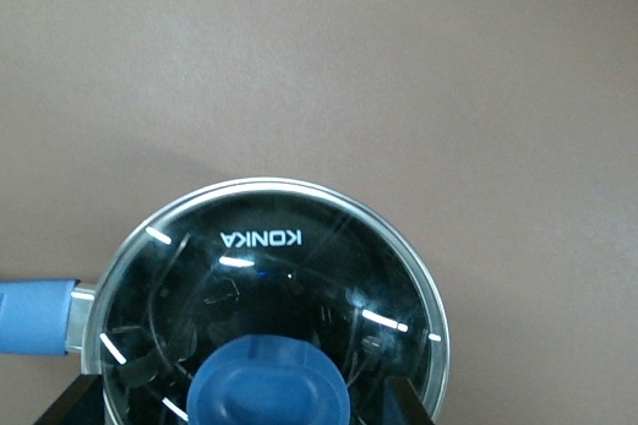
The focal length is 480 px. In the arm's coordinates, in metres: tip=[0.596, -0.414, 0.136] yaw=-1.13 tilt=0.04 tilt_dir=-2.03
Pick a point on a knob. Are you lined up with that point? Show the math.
Knob: pixel (268, 403)
Going straight down, the gripper lands at: (246, 375)
Gap right in the picture ~ 0.007 m
Gap up in the picture ~ -0.011 m
Picture right, in the arm's axes = (cos(yaw), sin(yaw)) = (cos(-1.13), sin(-1.13)) = (0.427, -0.904)
Picture up, in the arm's axes = (-sin(yaw), cos(yaw)) = (0.904, 0.427)
Move = gap right * picture right + gap up * picture up = 0.007 * (0.427, -0.904) + (-0.011) * (0.904, 0.427) = (-0.007, -0.011) m
New position = tip + move = (0.596, -0.414) + (-0.007, -0.011) = (0.589, -0.425) m
Distance to move = sqrt((-0.007)**2 + (-0.011)**2) = 0.013 m
Lined up (within 0.02 m)? 0.013 < 0.02, so yes
